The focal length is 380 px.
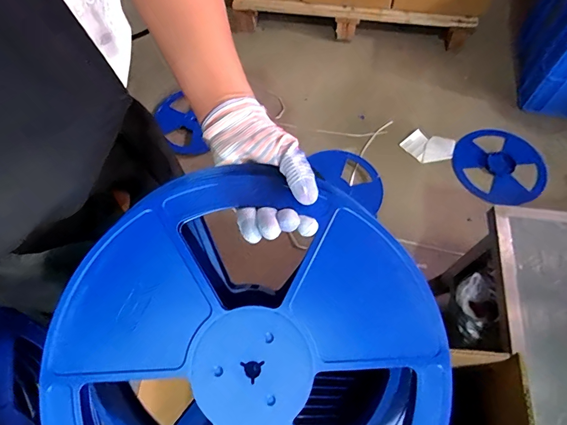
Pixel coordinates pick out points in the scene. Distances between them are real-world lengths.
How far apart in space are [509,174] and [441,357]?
1.220 m

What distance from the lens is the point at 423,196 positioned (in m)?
1.359

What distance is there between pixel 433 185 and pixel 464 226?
0.178 meters

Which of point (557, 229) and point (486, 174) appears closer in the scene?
point (557, 229)

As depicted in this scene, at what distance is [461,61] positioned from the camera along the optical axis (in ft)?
5.053

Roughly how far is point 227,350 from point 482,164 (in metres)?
1.335

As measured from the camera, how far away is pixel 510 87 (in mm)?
1455

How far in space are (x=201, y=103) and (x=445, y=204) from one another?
1134 millimetres

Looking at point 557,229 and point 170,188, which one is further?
point 557,229

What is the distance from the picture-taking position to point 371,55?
1.609m

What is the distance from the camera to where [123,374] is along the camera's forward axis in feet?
1.003

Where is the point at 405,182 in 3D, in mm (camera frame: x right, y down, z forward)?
(447, -109, 1402)

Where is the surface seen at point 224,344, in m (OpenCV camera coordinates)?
(-0.048, 0.108, 0.312)

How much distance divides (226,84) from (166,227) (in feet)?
0.480

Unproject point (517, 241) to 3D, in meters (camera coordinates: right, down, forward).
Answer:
(0.479, 0.060, 0.782)

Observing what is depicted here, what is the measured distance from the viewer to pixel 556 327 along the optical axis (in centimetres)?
72.3

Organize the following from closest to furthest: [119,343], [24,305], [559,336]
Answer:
[119,343] < [24,305] < [559,336]

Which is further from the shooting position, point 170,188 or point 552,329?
point 552,329

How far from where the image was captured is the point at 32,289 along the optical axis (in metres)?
0.375

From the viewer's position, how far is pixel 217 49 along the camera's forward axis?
1.168 ft

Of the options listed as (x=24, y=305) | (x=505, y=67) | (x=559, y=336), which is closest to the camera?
(x=24, y=305)

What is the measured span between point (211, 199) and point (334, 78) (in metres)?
1.403

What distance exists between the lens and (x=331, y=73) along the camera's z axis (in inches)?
63.56
